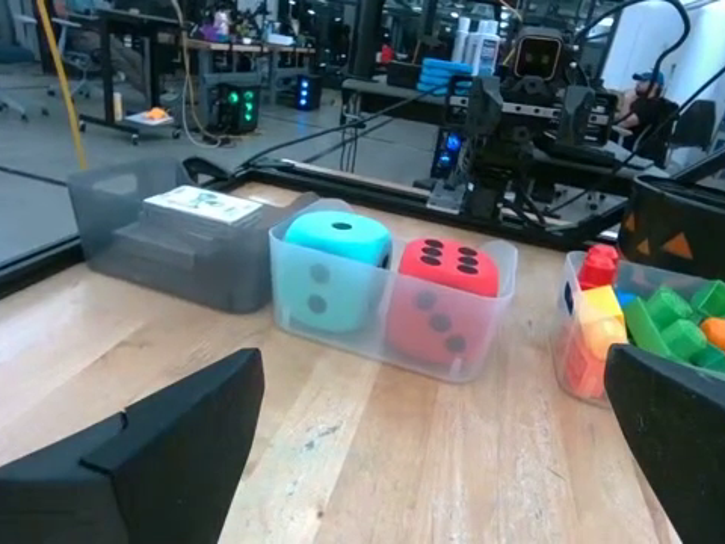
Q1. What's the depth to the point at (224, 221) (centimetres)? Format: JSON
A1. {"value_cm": 45.2}

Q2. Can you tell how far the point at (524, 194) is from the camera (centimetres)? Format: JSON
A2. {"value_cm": 72.4}

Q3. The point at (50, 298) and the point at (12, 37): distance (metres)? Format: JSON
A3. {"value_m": 4.347}

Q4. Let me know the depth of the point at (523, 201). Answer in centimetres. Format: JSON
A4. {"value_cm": 73.7}

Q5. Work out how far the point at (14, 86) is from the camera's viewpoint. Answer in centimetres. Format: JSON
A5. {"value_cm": 468.8}

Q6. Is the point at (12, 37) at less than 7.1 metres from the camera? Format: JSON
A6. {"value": true}

